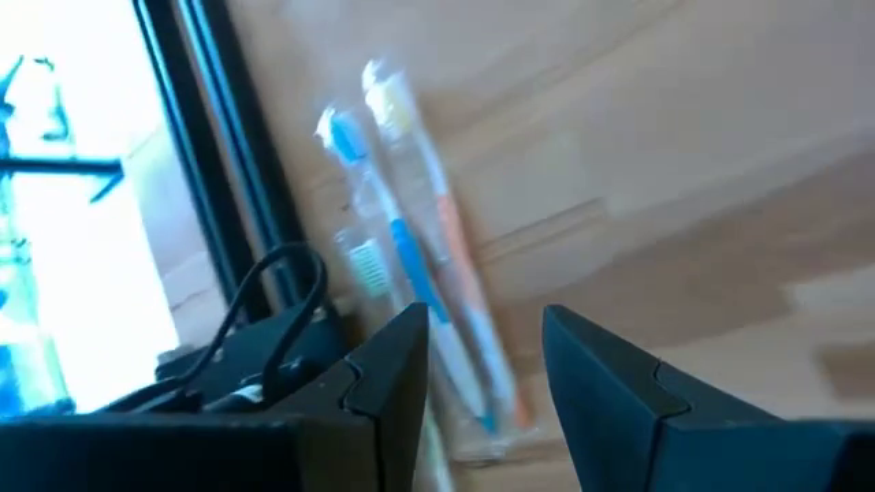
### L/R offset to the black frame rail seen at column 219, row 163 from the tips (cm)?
left by 15.7

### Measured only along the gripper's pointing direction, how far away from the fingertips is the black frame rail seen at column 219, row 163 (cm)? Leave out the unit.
19.7

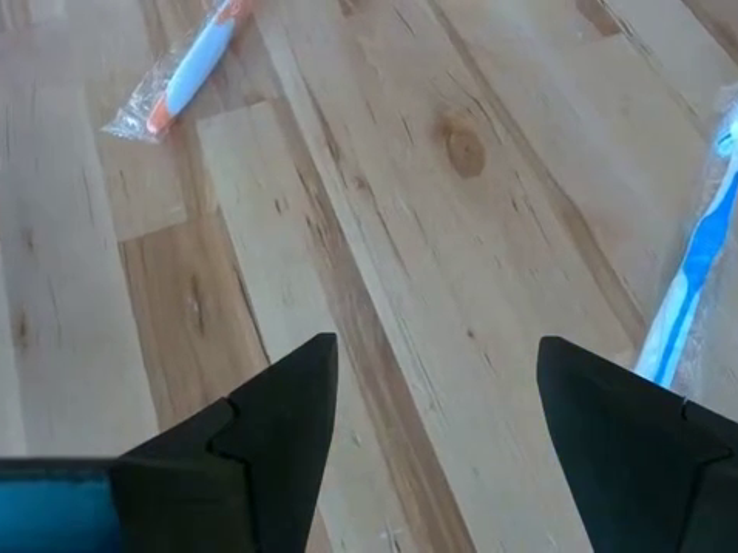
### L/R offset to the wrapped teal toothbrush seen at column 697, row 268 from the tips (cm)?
right by 11.0

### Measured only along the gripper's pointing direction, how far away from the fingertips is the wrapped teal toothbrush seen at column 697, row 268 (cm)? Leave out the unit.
9.1

